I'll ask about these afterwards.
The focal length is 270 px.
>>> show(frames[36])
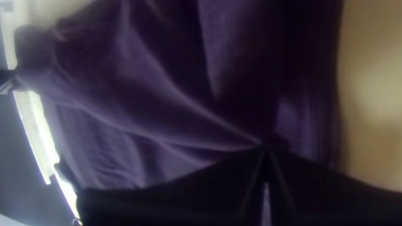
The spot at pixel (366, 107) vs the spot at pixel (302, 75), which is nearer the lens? the spot at pixel (366, 107)
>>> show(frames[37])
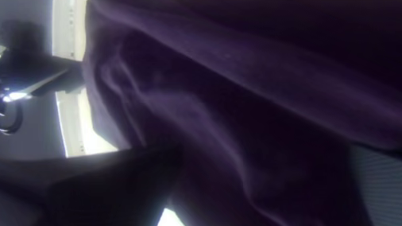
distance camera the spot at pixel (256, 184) ~119 mm
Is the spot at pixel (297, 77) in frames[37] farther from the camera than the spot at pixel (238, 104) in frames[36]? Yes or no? no
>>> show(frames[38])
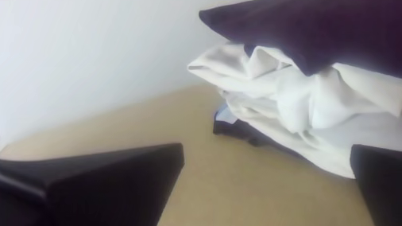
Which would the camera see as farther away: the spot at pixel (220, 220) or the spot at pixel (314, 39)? the spot at pixel (220, 220)
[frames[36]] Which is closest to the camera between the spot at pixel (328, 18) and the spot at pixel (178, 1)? the spot at pixel (328, 18)
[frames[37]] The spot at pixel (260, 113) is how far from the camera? ~122 mm
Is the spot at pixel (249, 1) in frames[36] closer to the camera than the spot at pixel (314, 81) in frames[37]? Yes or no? no
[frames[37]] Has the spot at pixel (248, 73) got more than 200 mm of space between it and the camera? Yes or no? no
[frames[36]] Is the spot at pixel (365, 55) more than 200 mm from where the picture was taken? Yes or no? no
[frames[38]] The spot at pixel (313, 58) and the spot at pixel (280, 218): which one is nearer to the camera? the spot at pixel (313, 58)
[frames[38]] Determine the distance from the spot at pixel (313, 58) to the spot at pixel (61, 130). ~712 mm
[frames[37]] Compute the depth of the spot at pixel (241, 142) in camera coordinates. ~123 mm
